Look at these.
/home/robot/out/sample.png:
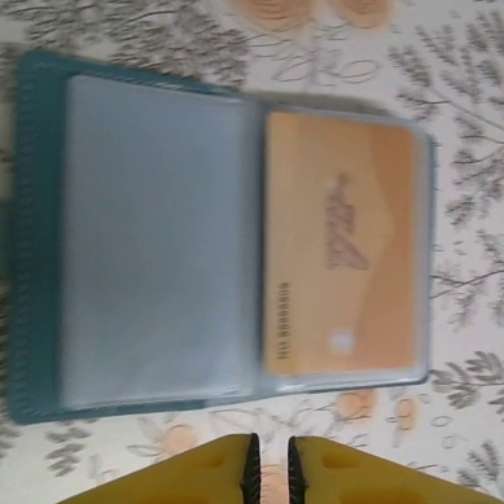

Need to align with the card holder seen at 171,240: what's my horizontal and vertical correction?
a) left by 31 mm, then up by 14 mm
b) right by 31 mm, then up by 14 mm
a
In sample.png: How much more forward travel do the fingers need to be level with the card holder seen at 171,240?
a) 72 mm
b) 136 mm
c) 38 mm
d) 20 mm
a
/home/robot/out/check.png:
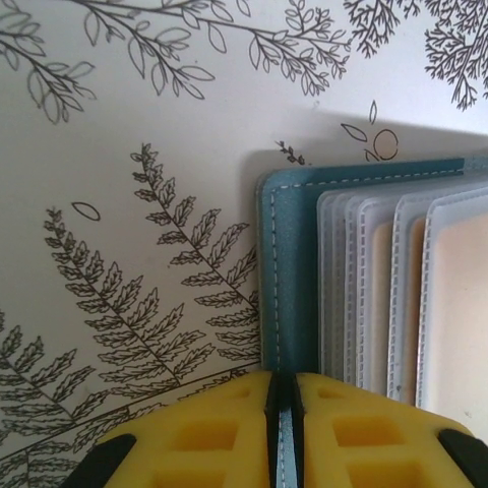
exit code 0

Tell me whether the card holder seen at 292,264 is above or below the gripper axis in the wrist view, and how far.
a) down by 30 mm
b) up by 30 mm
b
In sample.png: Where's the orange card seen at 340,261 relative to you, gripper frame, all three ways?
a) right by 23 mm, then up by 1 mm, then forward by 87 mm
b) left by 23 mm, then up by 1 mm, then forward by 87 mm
a
